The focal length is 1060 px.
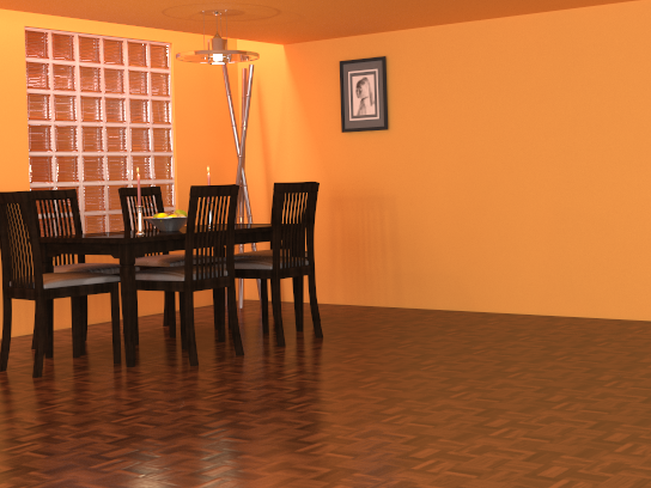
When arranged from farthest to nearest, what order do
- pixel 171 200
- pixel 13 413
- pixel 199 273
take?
pixel 171 200, pixel 199 273, pixel 13 413

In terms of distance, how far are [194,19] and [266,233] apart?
1.31 meters

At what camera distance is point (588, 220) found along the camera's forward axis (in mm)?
5746

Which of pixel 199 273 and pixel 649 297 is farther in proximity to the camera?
pixel 649 297

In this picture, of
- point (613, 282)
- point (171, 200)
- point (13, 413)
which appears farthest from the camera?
point (171, 200)

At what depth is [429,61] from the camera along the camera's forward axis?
6336 millimetres

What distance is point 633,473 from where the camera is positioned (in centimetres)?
280

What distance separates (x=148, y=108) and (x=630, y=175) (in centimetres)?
302

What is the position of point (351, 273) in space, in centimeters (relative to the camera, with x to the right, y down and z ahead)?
(17, 19, 683)

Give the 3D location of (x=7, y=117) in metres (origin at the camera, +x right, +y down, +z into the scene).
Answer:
(-1.73, -0.70, 5.98)

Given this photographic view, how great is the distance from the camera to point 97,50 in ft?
21.2

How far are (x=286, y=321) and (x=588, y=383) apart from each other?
2512mm

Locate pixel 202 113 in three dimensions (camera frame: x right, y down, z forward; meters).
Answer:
(-0.81, -0.87, 7.10)

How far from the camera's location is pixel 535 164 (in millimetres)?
5927

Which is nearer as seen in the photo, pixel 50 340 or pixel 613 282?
pixel 50 340

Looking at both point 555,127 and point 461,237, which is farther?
point 461,237

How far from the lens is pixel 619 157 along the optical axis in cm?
560

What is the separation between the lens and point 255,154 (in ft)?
23.9

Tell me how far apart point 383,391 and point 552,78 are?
254cm

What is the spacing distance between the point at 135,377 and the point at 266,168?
2858 mm

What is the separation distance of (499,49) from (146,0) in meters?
2.03

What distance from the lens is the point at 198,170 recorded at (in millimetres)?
7076

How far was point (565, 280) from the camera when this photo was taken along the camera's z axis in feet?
19.2
